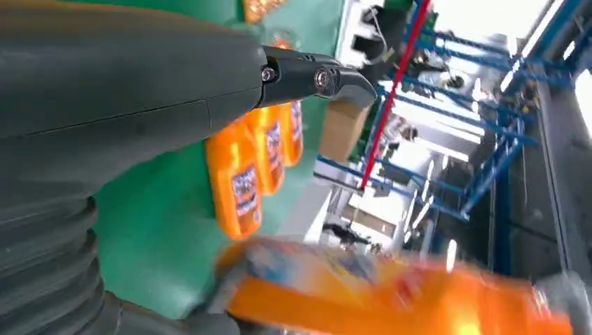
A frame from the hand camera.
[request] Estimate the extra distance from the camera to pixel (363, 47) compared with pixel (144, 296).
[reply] 46.6 cm
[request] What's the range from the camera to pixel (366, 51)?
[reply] 94.1 cm
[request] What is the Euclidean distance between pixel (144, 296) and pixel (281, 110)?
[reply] 38.2 cm
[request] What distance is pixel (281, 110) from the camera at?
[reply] 53.6 cm
